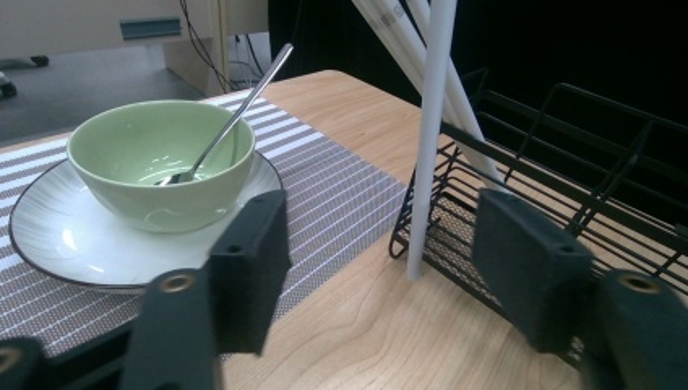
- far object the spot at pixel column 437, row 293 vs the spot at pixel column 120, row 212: spot at pixel column 437, row 293
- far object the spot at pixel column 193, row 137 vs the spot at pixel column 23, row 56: spot at pixel column 23, row 56
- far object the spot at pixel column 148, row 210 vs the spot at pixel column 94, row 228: spot at pixel column 94, row 228
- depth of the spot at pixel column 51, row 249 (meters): 0.231
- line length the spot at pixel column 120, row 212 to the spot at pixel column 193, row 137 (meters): 0.096
